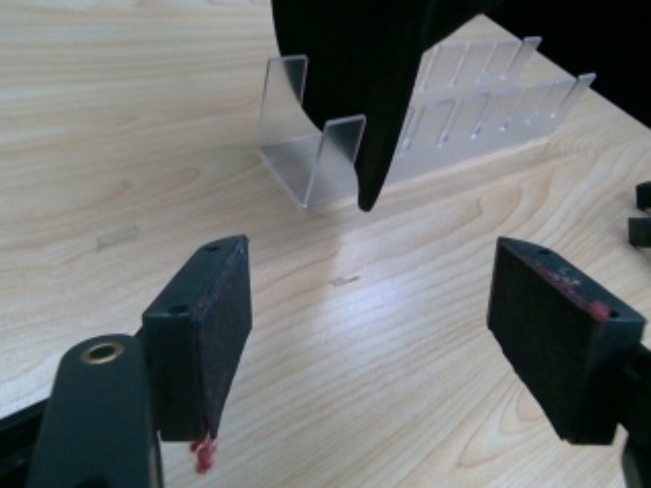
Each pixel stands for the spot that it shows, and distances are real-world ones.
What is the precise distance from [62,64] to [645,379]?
382 mm

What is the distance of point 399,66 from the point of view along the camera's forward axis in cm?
17.7

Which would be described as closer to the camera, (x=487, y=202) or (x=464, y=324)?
(x=464, y=324)

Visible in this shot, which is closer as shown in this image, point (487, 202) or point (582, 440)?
point (582, 440)

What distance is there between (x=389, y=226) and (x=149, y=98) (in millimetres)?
196

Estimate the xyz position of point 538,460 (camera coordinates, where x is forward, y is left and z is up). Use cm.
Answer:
(21.4, -10.4, -10.6)

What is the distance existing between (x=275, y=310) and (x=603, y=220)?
11.39 inches

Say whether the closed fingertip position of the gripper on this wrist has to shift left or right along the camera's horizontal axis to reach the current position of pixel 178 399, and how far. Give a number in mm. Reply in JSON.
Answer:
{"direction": "left", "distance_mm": 35}

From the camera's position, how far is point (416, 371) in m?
0.230

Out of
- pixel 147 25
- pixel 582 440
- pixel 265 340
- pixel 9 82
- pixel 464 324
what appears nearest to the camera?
pixel 582 440

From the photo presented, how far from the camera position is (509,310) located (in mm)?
92

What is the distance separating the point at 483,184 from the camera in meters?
0.352

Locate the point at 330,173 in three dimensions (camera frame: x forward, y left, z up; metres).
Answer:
(0.272, -0.003, 0.043)

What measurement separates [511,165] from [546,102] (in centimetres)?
5.9

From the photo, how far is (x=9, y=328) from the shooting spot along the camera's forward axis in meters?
0.195

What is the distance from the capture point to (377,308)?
0.818 ft

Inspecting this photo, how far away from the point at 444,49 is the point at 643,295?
0.239 meters

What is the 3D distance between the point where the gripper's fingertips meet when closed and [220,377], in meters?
0.048

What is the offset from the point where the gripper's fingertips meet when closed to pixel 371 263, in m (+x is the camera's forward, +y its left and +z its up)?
(0.156, -0.017, -0.004)

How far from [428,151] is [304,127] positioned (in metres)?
0.092

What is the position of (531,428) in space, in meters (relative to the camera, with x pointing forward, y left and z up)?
(0.224, -0.106, -0.094)

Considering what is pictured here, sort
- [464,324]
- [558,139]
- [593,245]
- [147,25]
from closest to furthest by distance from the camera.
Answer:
[464,324]
[593,245]
[147,25]
[558,139]

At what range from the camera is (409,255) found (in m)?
0.282

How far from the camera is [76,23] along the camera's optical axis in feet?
1.181

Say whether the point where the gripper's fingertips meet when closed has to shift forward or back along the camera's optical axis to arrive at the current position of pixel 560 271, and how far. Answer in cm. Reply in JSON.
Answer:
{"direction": "back", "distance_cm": 3.2}

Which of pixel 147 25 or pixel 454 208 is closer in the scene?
pixel 454 208

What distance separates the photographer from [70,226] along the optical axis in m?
0.235
